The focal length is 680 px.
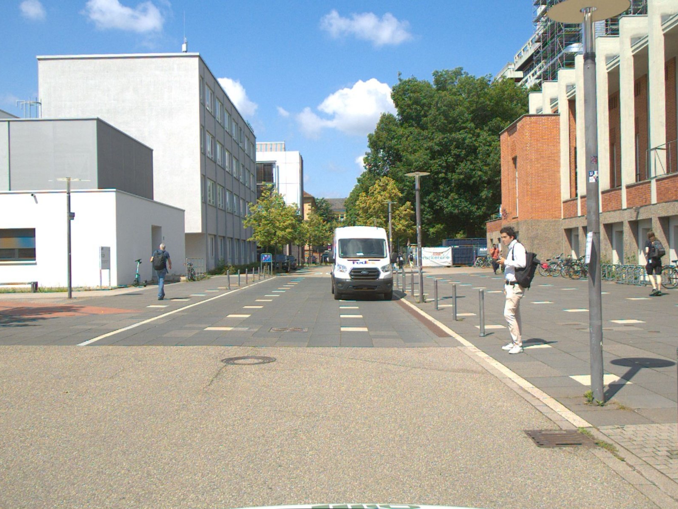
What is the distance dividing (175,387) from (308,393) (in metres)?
1.54

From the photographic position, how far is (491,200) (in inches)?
2708

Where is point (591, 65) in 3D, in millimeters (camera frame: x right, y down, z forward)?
(2533, -1809, 6889)

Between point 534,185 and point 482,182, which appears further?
point 482,182

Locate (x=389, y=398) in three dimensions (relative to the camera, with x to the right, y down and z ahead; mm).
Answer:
(529, 1447, 7243)

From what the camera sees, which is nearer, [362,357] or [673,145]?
[362,357]

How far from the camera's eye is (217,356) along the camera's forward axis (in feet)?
32.9

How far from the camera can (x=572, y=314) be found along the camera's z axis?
15571mm

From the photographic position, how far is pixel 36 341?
12015 mm

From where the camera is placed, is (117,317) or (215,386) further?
(117,317)

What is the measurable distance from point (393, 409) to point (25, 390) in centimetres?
415

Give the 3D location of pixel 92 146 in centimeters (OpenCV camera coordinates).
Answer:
(-1248, -519, 3436)

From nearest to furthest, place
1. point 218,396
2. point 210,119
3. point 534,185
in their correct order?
point 218,396 → point 534,185 → point 210,119

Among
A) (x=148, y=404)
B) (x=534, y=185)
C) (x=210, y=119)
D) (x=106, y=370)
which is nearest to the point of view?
(x=148, y=404)

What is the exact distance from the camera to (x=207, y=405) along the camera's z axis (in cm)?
702

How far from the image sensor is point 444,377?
8.43 meters

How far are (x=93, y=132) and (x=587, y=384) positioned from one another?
31.6 m

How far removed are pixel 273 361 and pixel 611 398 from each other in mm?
4525

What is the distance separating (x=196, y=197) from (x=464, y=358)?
43.7 m

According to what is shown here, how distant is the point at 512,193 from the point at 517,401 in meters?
38.6

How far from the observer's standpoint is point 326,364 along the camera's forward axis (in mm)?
9408

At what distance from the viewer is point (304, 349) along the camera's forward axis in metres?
11.0

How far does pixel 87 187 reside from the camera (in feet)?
113
